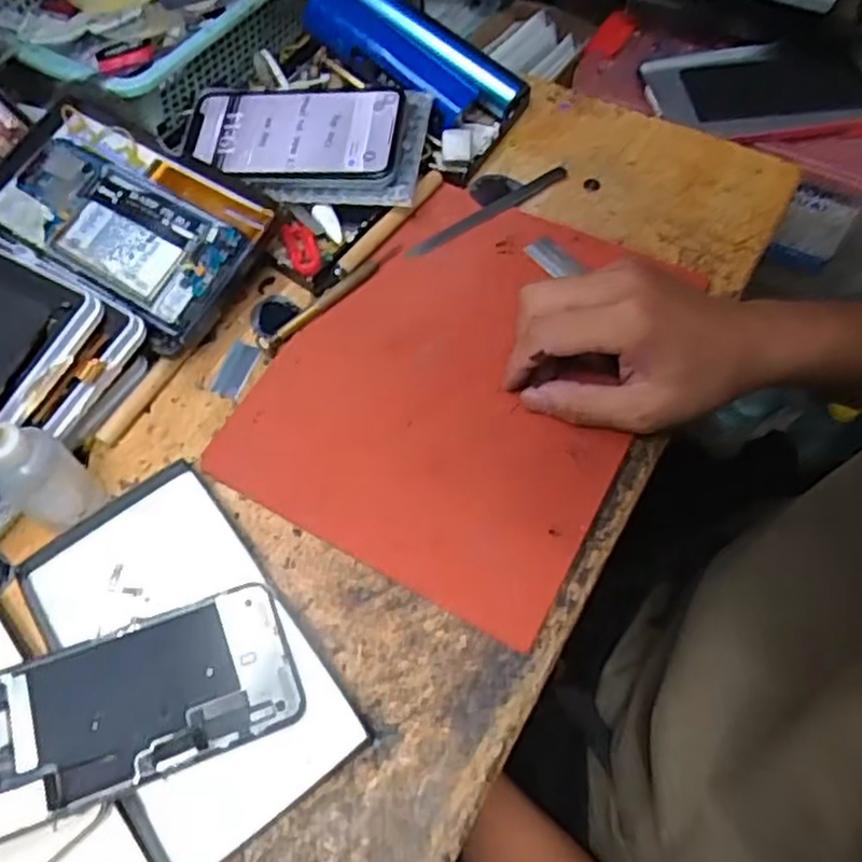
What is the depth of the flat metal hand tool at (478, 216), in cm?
51.2
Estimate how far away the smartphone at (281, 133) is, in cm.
50.2
